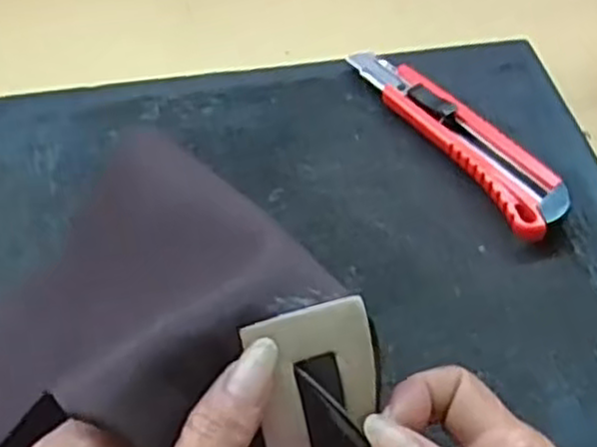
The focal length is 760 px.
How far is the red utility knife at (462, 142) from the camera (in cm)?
42.9
